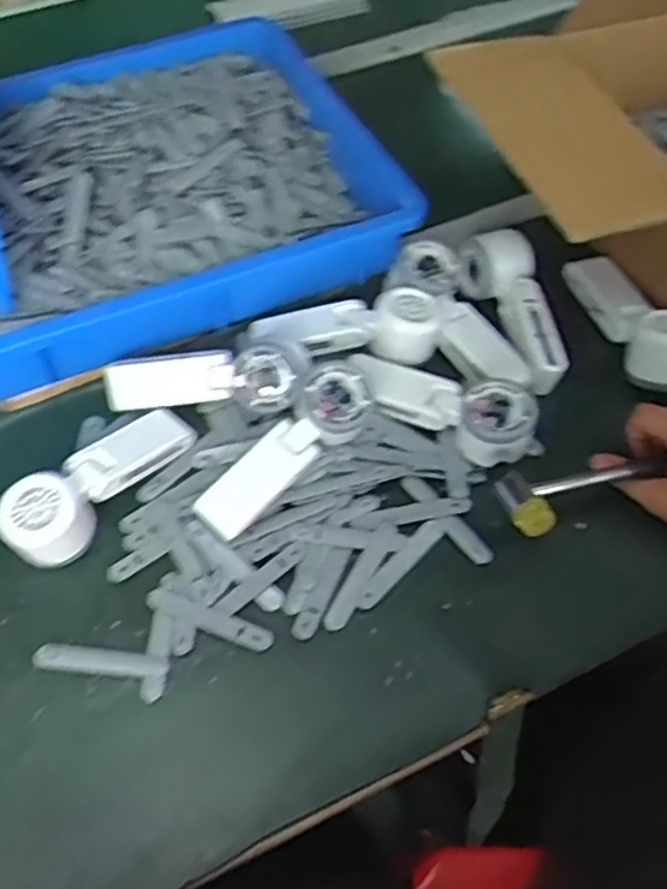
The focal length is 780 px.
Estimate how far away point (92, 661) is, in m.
0.560
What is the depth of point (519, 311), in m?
0.685
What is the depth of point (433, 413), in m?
0.643
